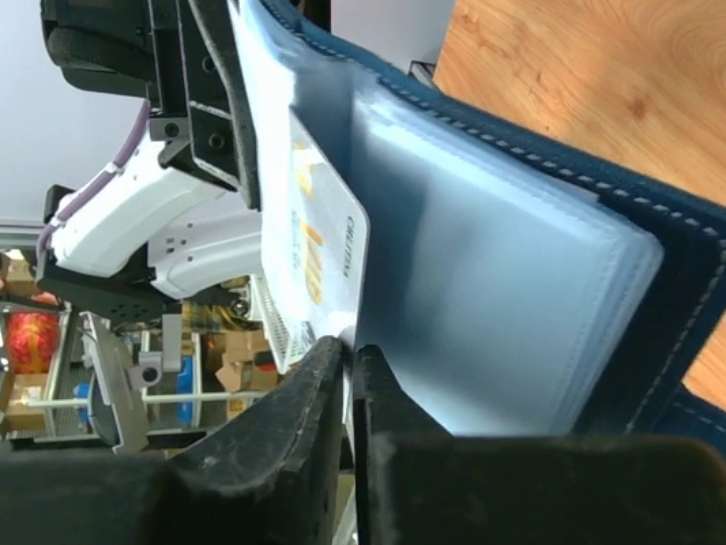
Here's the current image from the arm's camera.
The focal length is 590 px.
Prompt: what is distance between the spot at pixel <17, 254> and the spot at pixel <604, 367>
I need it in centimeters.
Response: 87.9 cm

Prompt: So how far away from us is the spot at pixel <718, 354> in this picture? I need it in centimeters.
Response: 33.3 cm

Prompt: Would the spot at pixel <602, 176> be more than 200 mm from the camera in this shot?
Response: no

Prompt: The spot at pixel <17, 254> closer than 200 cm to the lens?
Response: yes

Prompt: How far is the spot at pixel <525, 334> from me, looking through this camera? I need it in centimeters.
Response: 11.2 cm

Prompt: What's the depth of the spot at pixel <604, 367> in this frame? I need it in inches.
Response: 4.0 in

